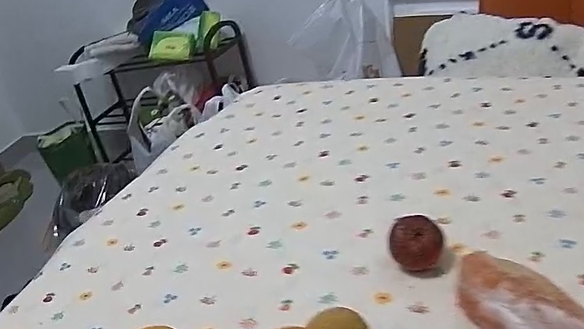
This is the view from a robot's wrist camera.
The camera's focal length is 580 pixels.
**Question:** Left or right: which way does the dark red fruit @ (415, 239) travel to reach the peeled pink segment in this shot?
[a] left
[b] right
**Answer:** b

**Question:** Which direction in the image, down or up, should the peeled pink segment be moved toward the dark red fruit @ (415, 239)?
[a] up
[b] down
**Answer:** a

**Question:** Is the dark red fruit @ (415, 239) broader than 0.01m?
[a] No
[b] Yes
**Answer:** b

